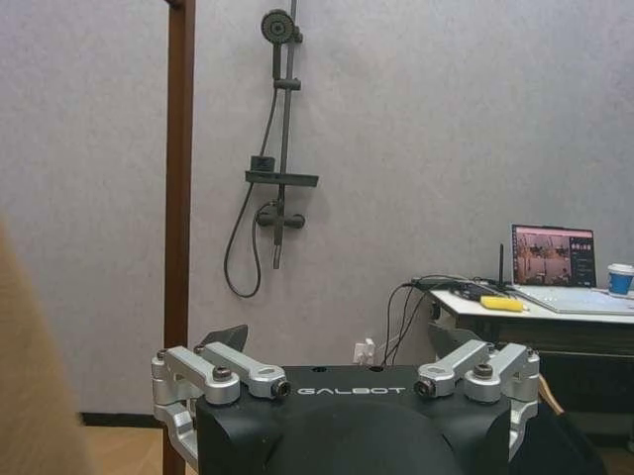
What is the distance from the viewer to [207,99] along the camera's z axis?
60.47 inches

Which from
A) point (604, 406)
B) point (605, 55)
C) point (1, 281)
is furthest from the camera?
point (605, 55)

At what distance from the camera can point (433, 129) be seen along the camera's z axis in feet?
5.188

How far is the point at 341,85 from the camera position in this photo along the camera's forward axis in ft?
5.083

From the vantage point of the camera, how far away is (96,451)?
1.501 m

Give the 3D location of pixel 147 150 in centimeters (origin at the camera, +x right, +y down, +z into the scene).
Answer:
(-68.7, -36.7, 155.2)

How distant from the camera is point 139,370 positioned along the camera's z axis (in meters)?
1.649

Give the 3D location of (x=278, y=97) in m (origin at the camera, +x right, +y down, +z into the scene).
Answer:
(-0.159, -0.573, 1.536)

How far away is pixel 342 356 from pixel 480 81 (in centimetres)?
127.2

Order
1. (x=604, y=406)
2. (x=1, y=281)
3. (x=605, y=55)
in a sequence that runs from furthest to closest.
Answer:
(x=605, y=55) → (x=604, y=406) → (x=1, y=281)

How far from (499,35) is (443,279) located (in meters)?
1.008

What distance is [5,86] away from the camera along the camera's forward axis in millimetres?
1507

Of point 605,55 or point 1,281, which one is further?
point 605,55

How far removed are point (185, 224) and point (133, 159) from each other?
935 mm

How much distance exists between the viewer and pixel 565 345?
1.189 m

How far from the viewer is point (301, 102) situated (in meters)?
1.552

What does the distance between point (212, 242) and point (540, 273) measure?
50.04 inches

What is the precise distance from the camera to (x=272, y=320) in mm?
1646

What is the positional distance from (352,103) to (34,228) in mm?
1381

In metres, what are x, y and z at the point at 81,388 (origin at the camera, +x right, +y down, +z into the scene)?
(-1.011, 0.622, 1.648)

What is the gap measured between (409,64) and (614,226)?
1110 mm

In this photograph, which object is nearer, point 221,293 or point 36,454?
point 36,454
